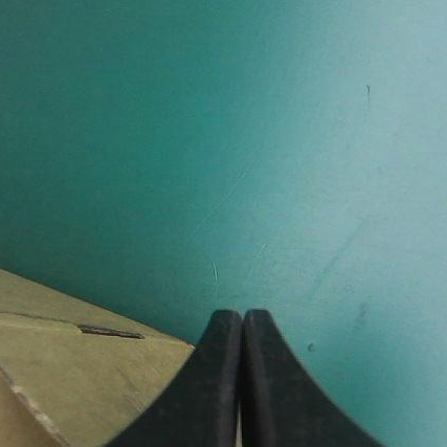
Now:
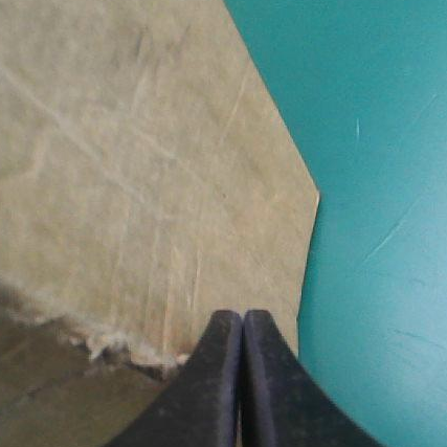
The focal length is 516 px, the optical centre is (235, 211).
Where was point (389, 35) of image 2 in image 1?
[218, 202]
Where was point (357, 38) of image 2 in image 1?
[195, 204]
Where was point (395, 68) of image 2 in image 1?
[225, 232]
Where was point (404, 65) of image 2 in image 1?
[231, 229]
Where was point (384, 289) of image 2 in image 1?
hidden
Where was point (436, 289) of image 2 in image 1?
hidden
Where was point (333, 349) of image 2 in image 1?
out of view
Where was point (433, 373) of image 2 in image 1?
out of view
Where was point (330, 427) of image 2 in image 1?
on the gripper
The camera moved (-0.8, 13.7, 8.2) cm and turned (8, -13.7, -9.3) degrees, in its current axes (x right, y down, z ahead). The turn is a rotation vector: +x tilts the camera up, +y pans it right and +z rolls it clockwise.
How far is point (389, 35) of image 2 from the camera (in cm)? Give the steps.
In image 1: (218, 202)
Lens distortion: small
With the camera's turn undone = (218, 202) rotated by (-8, 13.7, 9.3) degrees = (339, 283)
Disparity in y = 283 - 35 = 248 px
Pixels from centre = 283 - 211 = 72 px
Depth = (focal length · move down - pixels from centre · move ahead) / disparity = (516 · 13.7 - 72 · 8.2) / 248 = (7069.2 - 590.4) / 248 = 6478.8 / 248 = 26.1 cm
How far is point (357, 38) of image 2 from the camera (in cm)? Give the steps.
In image 1: (195, 204)
Lens distortion: small
With the camera's turn undone = (195, 204) rotated by (-8, 13.7, 9.3) degrees = (315, 280)
Disparity in y = 280 - 38 = 242 px
Pixels from centre = 280 - 211 = 69 px
Depth = (focal length · move down - pixels from centre · move ahead) / disparity = (516 · 13.7 - 69 · 8.2) / 242 = (7069.2 - 565.8) / 242 = 6503.4 / 242 = 26.9 cm
